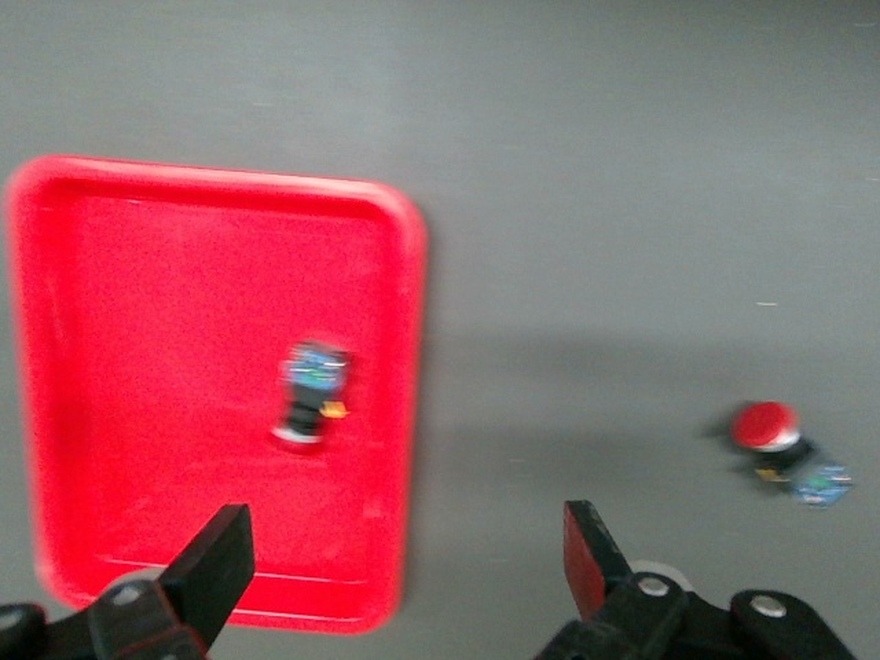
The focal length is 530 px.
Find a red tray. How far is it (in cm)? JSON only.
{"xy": [169, 281], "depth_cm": 37.1}
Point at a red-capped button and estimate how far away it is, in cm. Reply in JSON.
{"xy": [767, 420], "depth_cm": 36.7}
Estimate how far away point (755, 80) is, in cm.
33.8
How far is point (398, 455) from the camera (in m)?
0.38
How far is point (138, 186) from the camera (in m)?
0.35
